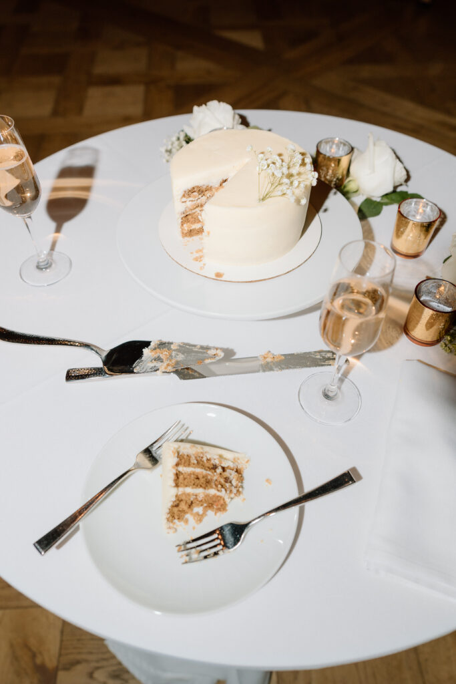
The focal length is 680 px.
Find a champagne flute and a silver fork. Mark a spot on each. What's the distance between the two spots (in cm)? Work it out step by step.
Champagne flute: pixel (349, 326), depth ~ 64.1 cm
Silver fork: pixel (240, 530), depth ~ 61.4 cm
Offset across the image ~ 21.3 cm
Depth offset = 64.1 - 61.4 = 2.7 cm
Straight-line distance = sqrt(offset across the image**2 + depth offset**2) = sqrt(21.3**2 + 2.7**2) = 21.5 cm
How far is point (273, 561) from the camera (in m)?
0.596
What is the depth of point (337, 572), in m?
0.612
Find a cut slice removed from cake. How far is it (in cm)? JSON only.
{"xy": [198, 481], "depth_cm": 63.9}
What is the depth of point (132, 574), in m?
0.598
